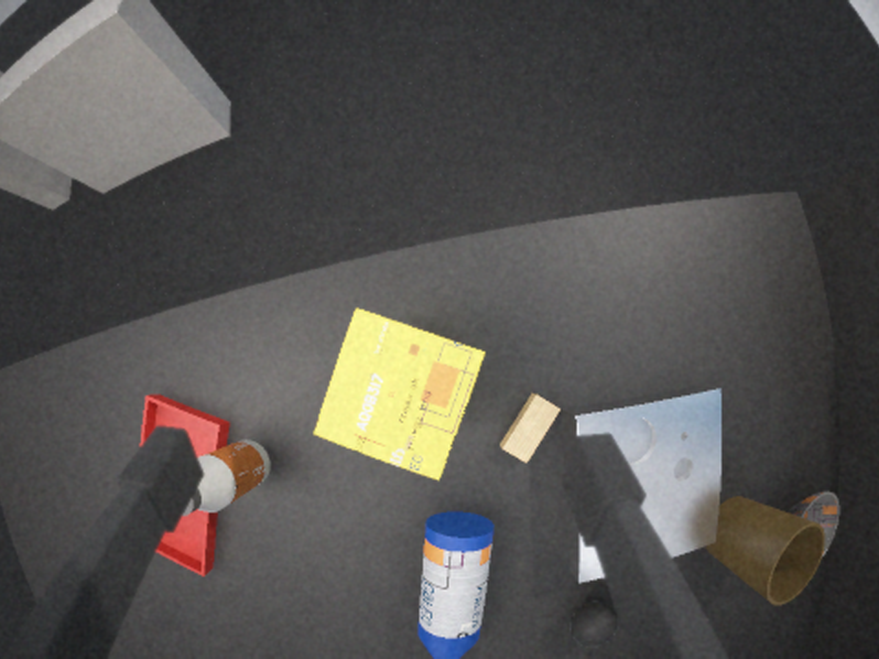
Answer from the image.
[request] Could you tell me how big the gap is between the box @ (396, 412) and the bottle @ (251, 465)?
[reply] 13.2 centimetres
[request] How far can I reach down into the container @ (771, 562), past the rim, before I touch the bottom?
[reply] 13.1 centimetres
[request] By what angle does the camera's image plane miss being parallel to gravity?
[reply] 86 deg
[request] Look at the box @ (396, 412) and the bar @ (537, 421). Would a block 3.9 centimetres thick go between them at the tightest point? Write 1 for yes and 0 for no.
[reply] 1
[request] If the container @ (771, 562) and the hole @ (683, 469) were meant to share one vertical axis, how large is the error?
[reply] 16.7 centimetres
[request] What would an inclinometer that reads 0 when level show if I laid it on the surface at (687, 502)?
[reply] 0 deg
